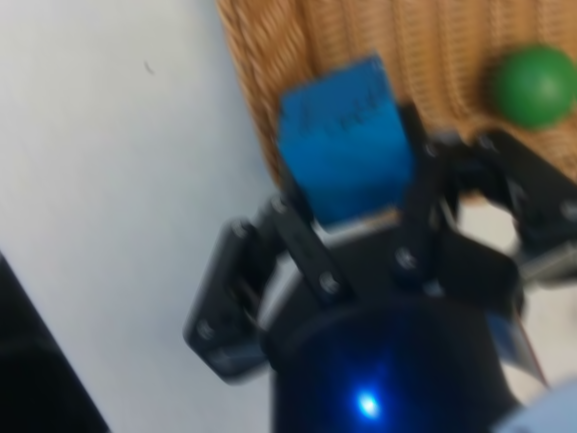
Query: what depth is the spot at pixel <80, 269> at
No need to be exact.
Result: 0.44 metres
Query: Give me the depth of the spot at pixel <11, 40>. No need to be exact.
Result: 0.34 metres
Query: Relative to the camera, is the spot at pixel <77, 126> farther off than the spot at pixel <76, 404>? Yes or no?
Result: no
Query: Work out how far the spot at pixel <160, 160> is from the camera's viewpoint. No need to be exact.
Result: 0.38 metres
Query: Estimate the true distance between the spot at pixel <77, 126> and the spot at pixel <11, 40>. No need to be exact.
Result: 0.06 metres
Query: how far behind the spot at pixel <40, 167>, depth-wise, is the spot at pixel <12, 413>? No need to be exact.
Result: 1.37 metres
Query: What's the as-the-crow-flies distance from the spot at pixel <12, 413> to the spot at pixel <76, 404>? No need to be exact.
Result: 0.26 metres
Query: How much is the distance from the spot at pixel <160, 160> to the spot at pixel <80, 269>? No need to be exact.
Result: 0.13 metres
